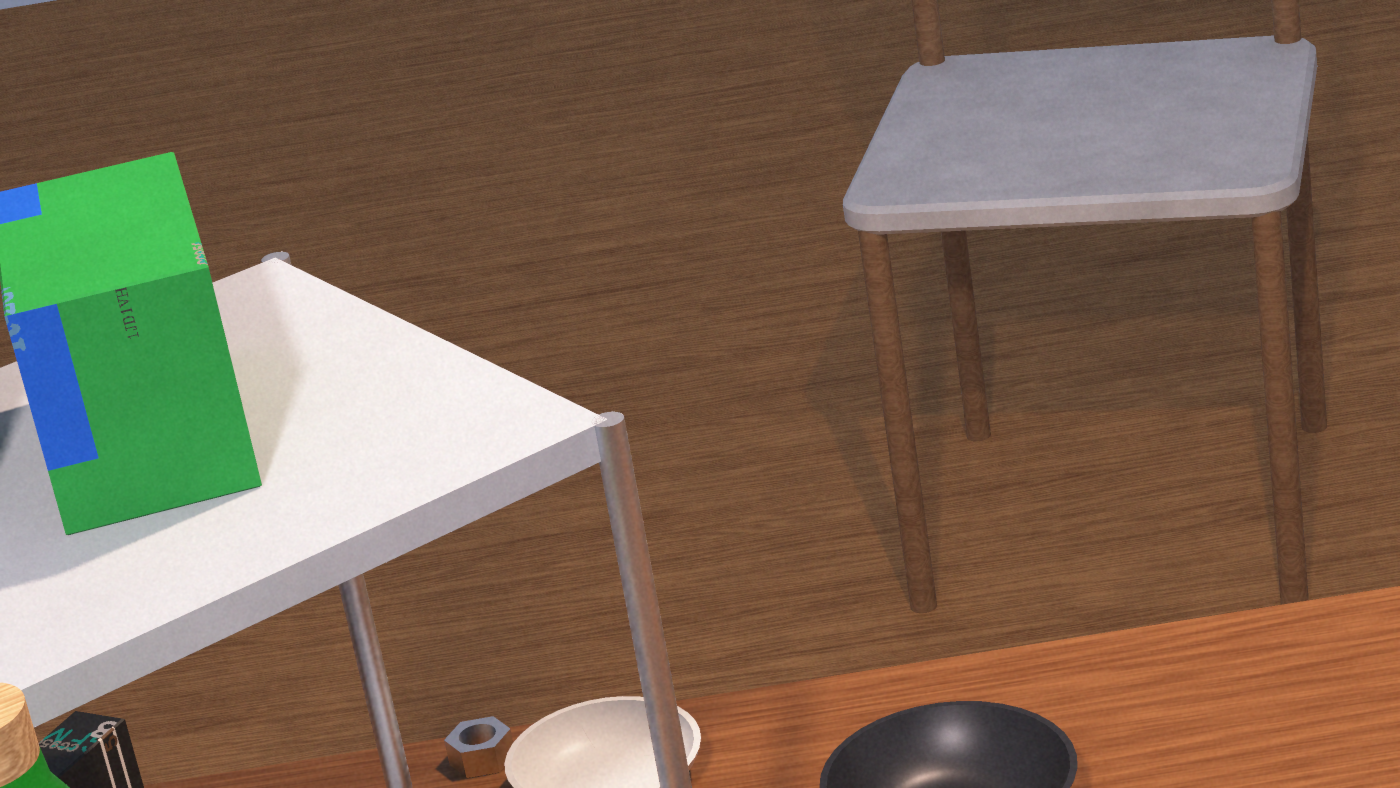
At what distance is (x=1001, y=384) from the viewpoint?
348.7 cm

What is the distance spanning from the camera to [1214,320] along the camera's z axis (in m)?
3.56

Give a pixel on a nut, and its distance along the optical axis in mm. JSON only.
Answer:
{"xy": [478, 746], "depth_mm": 1280}

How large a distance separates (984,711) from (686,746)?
0.13 metres

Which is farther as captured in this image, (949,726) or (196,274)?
(949,726)

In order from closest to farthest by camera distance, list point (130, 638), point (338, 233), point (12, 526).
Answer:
point (130, 638) → point (12, 526) → point (338, 233)

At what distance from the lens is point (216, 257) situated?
424.4cm

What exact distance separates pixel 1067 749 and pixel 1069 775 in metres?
0.02

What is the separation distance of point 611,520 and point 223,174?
3.67 metres

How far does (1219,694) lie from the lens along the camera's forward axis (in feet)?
4.11

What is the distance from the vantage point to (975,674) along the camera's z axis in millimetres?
1297

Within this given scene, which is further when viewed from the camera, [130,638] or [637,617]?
[637,617]

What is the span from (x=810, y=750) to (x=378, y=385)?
0.33 meters

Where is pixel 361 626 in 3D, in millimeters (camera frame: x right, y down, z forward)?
(-139, 96, 1204)

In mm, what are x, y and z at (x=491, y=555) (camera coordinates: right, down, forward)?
(-235, 182, 3296)

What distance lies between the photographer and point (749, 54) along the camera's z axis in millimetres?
4684

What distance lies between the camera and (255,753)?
2.99 m

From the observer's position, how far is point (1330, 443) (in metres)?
3.23
